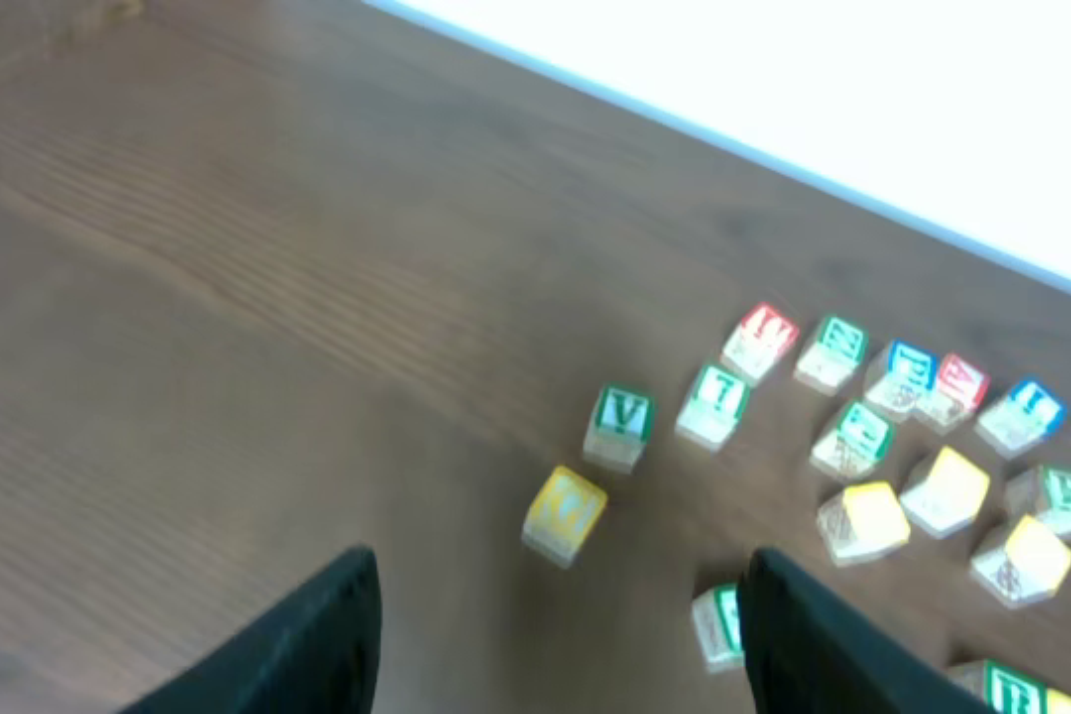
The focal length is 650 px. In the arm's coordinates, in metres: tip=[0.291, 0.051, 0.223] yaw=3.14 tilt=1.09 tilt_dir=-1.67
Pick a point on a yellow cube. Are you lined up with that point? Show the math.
Yellow cube: pixel (566, 510)
Where the gripper would land if it went straight down: below the image
Error right in the image: about 0.043 m
Error up in the image: about 0.094 m
Image right, in the arm's axes = (cos(yaw), sin(yaw)) = (cos(3.14), sin(3.14)) = (-1.000, 0.002)
Image up, in the arm's axes = (-sin(yaw), cos(yaw)) = (-0.002, -1.000)
Move = error right * image right + error up * image up = 0.043 * (-1.000, 0.002) + 0.094 * (-0.002, -1.000) = (-0.043, -0.094) m
Goal = tip + move = (0.291, 0.051) + (-0.043, -0.094) = (0.248, -0.043) m
Length of the move = sqrt((-0.043)^2 + (-0.094)^2) = 0.103 m
Lined up (within 0.02 m)? 0.103 >= 0.02, so no
